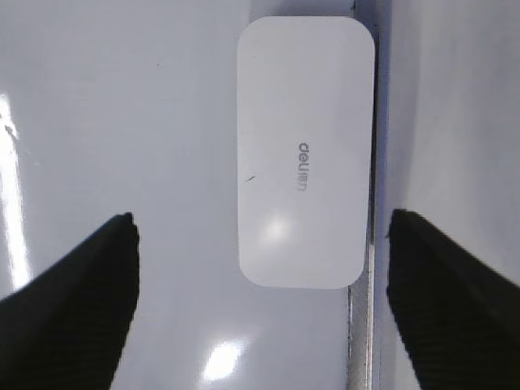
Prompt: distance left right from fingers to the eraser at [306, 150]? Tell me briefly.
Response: 22 mm to the right.

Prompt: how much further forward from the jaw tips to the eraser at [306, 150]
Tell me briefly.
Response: 89 mm along the approach axis.

